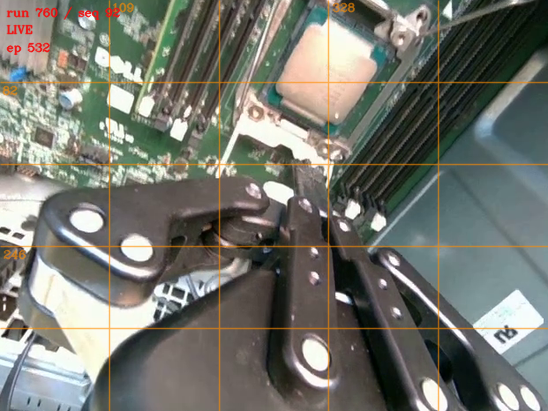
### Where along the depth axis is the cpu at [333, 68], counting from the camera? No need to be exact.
18 cm from the camera.

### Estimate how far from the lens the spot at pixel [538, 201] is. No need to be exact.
Close to 15 cm.

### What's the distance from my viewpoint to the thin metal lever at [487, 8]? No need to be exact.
Its depth is about 14 cm.

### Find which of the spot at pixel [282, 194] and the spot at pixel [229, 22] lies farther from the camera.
The spot at pixel [229, 22] is more distant.

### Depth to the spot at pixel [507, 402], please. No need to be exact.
The camera is 8 cm from the spot at pixel [507, 402].

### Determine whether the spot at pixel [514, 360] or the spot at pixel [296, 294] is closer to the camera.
The spot at pixel [296, 294] is nearer the lens.

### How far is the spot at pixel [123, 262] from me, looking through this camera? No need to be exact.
It's roughly 6 cm from the lens.

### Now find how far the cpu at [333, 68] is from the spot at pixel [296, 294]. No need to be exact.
About 14 cm.

